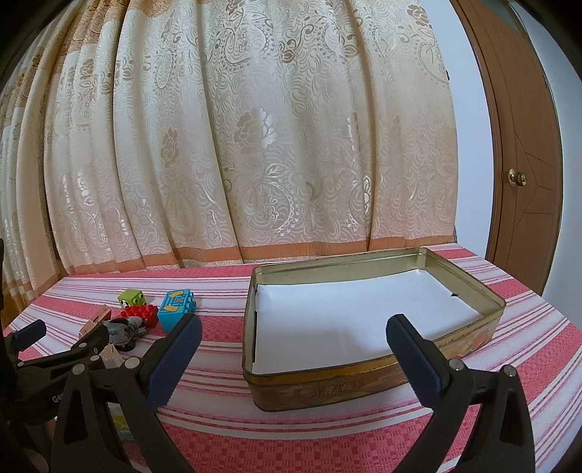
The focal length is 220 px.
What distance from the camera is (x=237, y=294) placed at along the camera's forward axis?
348mm

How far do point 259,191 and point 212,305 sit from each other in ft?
0.742

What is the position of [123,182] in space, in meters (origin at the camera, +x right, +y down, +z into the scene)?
(-0.357, -0.143, 0.354)

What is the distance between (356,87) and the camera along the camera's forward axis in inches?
13.27

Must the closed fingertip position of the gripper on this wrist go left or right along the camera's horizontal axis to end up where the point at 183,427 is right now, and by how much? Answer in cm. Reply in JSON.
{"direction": "left", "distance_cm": 9.6}

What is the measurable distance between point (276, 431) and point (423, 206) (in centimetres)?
49.6

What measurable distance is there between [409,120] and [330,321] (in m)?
0.407

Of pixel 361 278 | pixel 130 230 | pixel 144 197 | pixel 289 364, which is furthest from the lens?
pixel 130 230

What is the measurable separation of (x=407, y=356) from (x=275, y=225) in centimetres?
38.3

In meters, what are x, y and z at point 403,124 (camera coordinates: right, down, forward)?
(0.220, -0.252, 0.354)

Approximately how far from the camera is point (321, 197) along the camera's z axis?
1.438 feet

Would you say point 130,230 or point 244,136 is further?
point 130,230

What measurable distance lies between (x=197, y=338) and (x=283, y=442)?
0.376 ft

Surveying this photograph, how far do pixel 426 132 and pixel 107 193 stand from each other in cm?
71.0

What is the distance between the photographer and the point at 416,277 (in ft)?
1.080

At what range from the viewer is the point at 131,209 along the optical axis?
38.1cm

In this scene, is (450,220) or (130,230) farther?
(450,220)

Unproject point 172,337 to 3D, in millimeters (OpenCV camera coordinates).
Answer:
(-51, 37, 79)

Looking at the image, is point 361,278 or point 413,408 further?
point 361,278

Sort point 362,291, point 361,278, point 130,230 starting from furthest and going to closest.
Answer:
point 130,230, point 361,278, point 362,291

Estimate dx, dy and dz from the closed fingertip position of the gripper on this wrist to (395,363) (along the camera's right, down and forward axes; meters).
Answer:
(0.078, 0.051, 0.015)

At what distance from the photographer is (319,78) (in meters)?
0.334

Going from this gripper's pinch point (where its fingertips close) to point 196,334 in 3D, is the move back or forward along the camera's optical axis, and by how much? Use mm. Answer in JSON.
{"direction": "back", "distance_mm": 32}

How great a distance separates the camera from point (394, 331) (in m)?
0.095

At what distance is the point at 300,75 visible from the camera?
1.151 feet

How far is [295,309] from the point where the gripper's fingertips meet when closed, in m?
0.164

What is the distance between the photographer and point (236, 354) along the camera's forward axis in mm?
225
